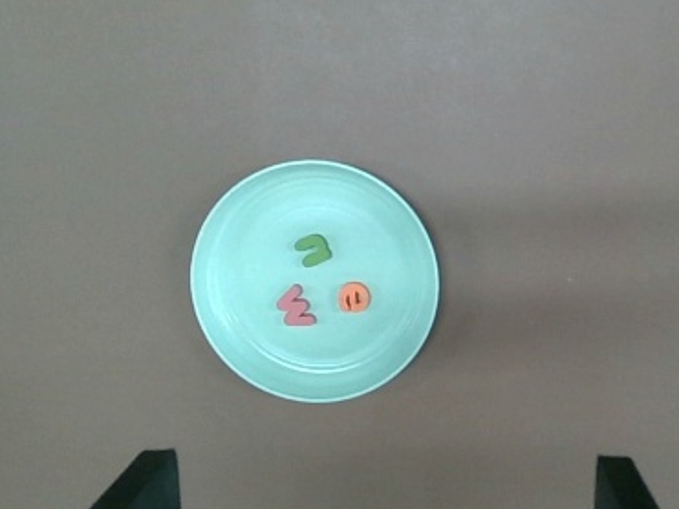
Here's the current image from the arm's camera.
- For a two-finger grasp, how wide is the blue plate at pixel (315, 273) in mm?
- 198 millimeters.
